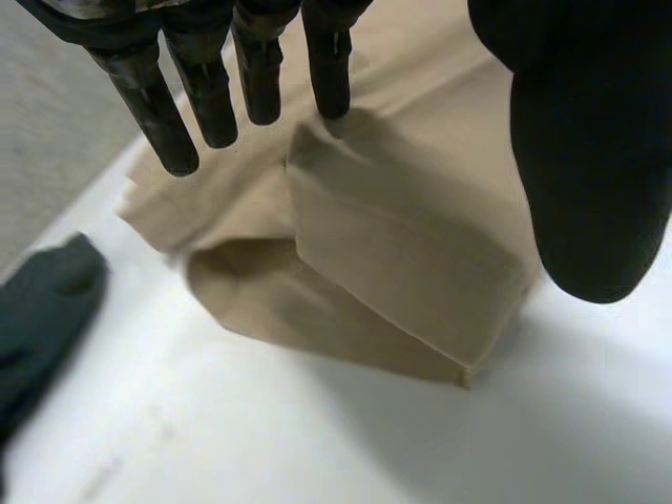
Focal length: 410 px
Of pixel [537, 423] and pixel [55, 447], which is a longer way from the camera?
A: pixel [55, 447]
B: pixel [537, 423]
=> A
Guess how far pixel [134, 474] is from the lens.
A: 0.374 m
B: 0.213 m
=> B
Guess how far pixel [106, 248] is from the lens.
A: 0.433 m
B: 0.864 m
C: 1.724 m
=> A
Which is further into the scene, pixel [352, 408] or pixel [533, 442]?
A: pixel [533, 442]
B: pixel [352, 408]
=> B
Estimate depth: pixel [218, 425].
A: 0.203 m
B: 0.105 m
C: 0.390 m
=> A
